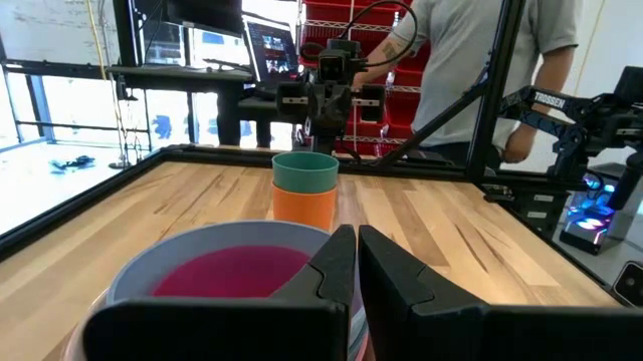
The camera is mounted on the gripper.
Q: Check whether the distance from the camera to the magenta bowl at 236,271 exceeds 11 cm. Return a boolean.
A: True
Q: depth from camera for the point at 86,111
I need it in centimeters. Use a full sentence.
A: Looking through the camera, the point at 86,111 is about 322.7 cm away.
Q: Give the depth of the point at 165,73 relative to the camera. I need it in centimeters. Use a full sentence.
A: The distance between the lens and the point at 165,73 is 110.1 cm.
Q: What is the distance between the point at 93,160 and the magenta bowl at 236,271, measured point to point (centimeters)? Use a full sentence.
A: The vector from the point at 93,160 to the magenta bowl at 236,271 has a length of 367.1 cm.
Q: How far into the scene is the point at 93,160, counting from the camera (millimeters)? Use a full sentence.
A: The camera sees the point at 93,160 at a depth of 3184 mm.
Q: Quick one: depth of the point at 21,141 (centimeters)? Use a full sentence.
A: From the viewpoint of this photo, the point at 21,141 is 319.2 cm away.
